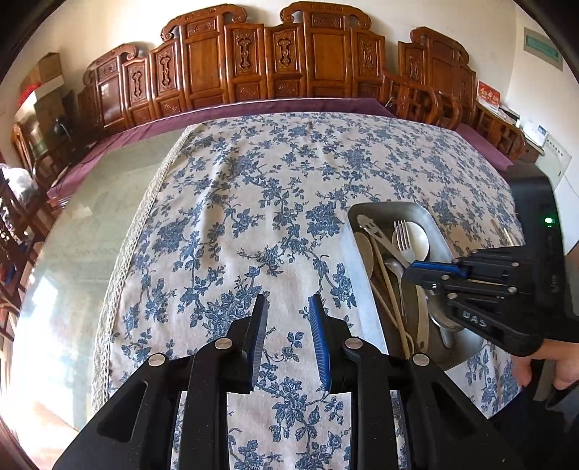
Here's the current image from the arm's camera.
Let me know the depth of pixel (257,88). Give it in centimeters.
Roughly 101.7 cm
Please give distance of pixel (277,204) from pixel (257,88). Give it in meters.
Roughly 1.078 m
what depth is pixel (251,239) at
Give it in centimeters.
Roughly 30.0 cm
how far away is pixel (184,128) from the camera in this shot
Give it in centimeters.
Roughly 56.9 cm
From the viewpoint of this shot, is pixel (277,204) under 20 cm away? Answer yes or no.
No
